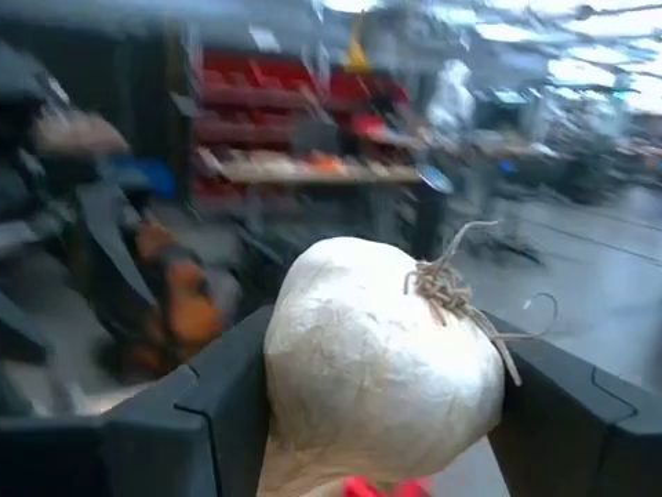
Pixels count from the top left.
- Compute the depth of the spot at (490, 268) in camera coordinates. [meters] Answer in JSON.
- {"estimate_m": 3.69}
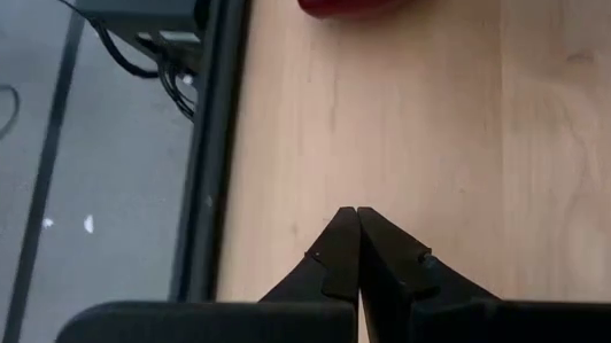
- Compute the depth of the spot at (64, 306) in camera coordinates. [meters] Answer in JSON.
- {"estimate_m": 1.26}
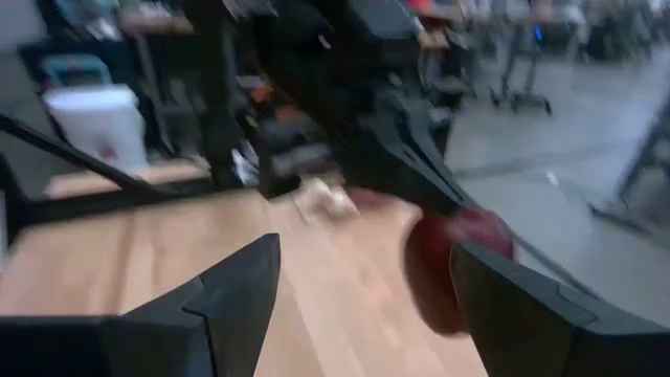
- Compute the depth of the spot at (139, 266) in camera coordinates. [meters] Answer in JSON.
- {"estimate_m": 0.54}
